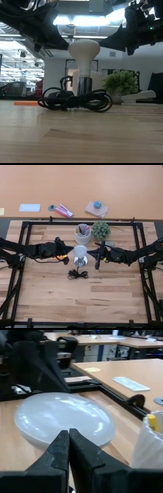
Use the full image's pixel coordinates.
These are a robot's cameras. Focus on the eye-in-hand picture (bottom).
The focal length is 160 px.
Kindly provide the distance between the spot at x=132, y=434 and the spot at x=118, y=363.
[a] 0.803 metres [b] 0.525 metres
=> a
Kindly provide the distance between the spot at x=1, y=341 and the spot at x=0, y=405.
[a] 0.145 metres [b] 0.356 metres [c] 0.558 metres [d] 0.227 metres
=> b
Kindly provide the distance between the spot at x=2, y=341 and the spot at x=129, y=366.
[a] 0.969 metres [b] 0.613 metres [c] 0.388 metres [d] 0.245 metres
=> a
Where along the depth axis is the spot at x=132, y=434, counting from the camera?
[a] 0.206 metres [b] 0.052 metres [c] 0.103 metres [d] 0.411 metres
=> d
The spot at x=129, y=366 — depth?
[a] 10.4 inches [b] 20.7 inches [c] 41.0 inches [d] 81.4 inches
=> c
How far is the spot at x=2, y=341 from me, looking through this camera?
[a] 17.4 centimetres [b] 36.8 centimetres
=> a
